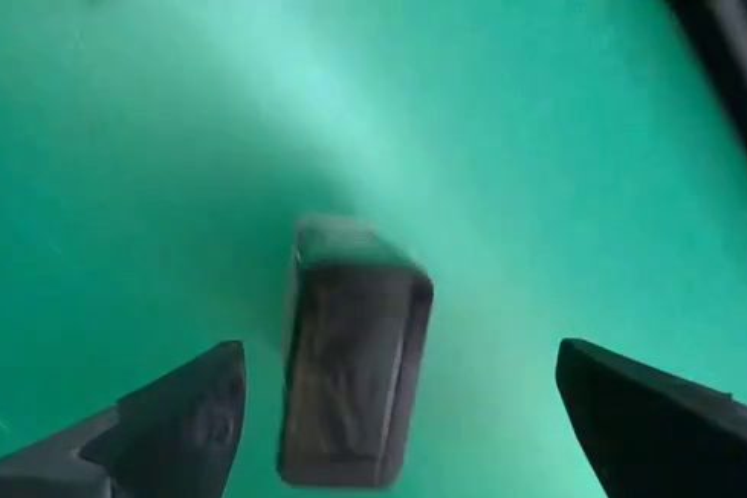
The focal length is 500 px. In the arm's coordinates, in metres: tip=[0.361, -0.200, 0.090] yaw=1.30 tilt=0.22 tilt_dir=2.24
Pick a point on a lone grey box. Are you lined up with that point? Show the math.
Lone grey box: pixel (352, 371)
Spot straight below the gripper: (403, 353)
Offset right in the image ≈ -0.013 m
Offset up in the image ≈ -0.003 m
Image right, in the arm's axes = (cos(yaw), sin(yaw)) = (cos(1.30), sin(1.30)) = (0.267, 0.964)
Image up, in the arm's axes = (-sin(yaw), cos(yaw)) = (-0.964, 0.267)
Move = offset right × image right + offset up × image up = -0.013 × (0.267, 0.964) + (-0.003) × (-0.964, 0.267) = (-0.001, -0.013) m
New position = tip + move = (0.361, -0.200) + (-0.001, -0.013) = (0.360, -0.213) m
Length of the move = √((-0.001)² + (-0.013)²) = 0.013 m
Lined up (within 0.02 m)? 0.013 < 0.02, so yes
